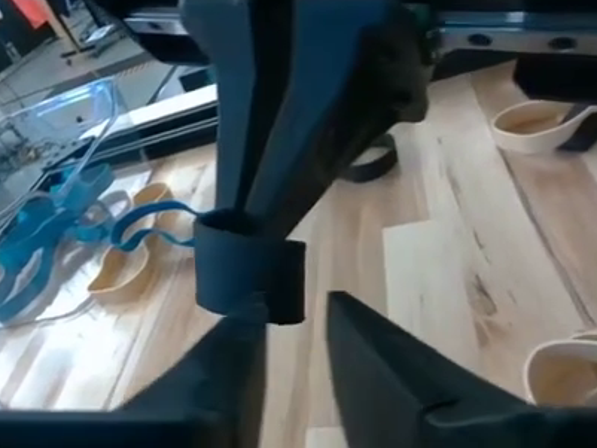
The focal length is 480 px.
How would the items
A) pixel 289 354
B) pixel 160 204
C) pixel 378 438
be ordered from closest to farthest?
1. pixel 378 438
2. pixel 289 354
3. pixel 160 204

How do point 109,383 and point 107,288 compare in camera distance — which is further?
point 107,288

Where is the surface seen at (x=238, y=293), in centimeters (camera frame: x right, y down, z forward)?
(-1.4, 1.7, 11.4)

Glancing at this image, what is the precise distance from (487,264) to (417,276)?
39mm

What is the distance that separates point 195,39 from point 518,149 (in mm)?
276

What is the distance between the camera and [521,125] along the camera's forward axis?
1.210 feet

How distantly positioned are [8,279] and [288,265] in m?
0.42

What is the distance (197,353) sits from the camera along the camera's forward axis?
72 millimetres

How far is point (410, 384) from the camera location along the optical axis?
66 mm

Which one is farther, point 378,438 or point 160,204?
point 160,204

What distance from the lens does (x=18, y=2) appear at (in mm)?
5019

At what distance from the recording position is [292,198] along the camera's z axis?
0.14 m

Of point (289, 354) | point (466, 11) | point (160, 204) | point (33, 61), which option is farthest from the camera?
point (33, 61)

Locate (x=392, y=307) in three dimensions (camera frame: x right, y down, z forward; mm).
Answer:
(53, 48, 284)

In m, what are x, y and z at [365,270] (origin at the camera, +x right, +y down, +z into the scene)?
(0.042, 0.030, 0.313)

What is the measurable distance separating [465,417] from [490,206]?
28.6cm

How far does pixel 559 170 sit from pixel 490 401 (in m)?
0.31

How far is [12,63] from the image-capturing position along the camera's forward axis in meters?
4.84

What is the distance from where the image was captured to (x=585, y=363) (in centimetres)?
20.2

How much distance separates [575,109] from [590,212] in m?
0.10

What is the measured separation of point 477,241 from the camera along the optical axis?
303 millimetres

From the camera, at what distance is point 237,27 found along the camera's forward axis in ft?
0.46
